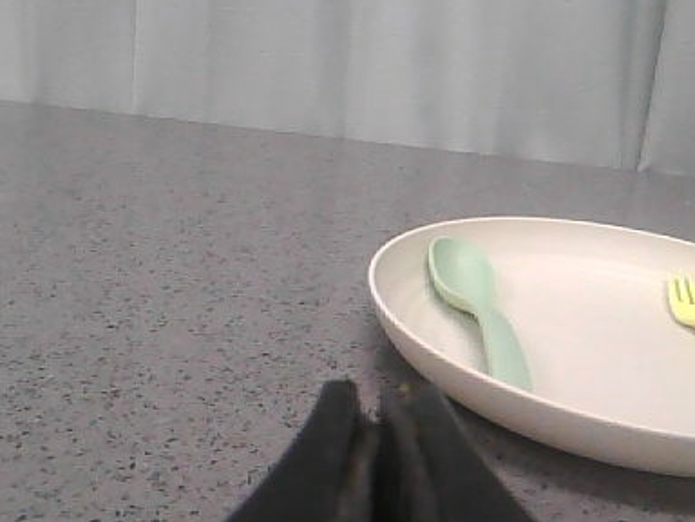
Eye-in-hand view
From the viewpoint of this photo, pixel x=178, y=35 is 74 cm away.
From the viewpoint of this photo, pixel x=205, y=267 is 45 cm away.
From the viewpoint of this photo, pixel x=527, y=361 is 38 cm away.
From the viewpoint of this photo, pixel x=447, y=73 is 75 cm away.
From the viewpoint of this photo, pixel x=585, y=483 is 30 cm away.
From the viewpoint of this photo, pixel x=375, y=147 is 75 cm away.
